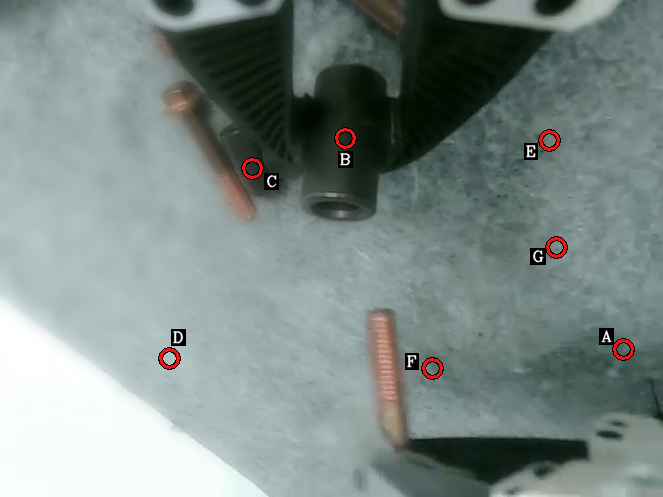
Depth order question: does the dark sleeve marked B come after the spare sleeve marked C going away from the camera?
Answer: No.
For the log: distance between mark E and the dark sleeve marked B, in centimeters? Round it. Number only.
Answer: 11
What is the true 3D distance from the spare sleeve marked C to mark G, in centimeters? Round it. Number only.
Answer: 14
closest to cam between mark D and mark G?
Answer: mark G
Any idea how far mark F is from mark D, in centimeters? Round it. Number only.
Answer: 21
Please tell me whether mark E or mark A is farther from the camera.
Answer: mark A
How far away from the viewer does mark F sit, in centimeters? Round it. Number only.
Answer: 29
